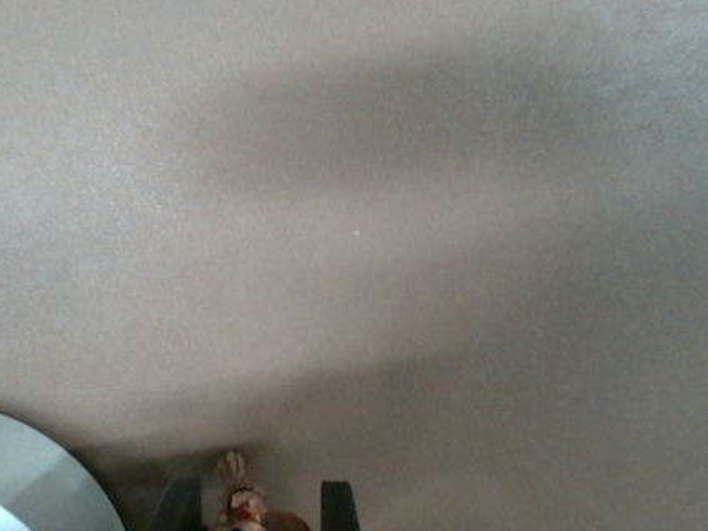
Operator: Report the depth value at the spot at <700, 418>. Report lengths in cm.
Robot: It's roughly 19.8cm from the lens.
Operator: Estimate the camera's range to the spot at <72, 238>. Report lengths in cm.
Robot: Somewhere near 17.7cm.
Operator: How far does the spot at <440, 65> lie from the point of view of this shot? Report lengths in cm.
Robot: I'd say 17.6cm.
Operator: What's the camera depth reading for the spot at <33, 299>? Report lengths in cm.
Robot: I'd estimate 17.8cm.
